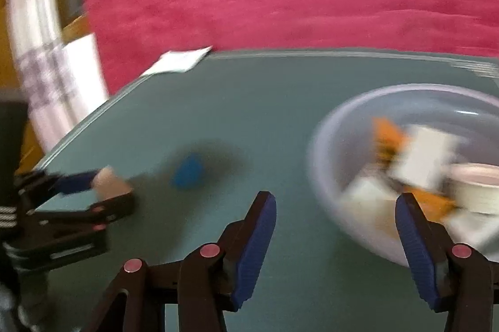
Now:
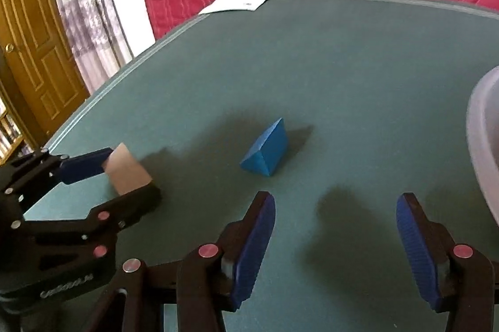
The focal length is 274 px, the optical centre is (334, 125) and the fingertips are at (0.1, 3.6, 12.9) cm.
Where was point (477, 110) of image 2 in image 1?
[323, 133]
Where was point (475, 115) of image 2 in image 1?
[320, 136]
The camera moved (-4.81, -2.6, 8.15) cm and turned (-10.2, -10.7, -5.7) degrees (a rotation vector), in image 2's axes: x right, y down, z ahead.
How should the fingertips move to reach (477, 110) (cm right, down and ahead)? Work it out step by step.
Match in image 1: (323, 133)
Lens distortion: too large to triangulate
Depth: about 15.1 cm
Right of the camera: about 8.8 cm
Down from the camera: about -0.9 cm
From the fingertips = (right, down, depth) - fingertips = (8.8, -0.9, 15.1) - (0.1, 3.6, 12.9) = (8.7, -4.5, 2.2) cm
Is that point where the fingertips would close? no
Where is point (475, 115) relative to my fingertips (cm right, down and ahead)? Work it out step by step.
Match in image 1: (320, 136)
Lens distortion: too large to triangulate
Depth: about 14.9 cm
Right of the camera: about 8.5 cm
Down from the camera: about -0.6 cm
From the fingertips = (right, down, depth) - fingertips = (8.5, -0.6, 14.9) - (0.1, 3.6, 12.9) = (8.4, -4.2, 2.0) cm
Is that point where the fingertips would close? no
